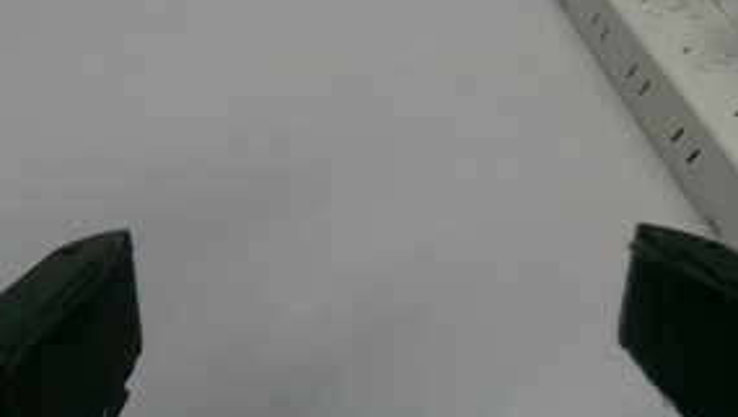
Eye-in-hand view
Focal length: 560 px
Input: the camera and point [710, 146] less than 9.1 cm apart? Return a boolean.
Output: false
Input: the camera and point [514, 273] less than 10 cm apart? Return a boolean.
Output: false
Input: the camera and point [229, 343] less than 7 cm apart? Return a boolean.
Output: false
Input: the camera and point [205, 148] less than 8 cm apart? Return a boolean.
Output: false
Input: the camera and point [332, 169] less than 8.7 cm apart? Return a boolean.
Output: false
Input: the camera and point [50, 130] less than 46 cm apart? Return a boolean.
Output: true
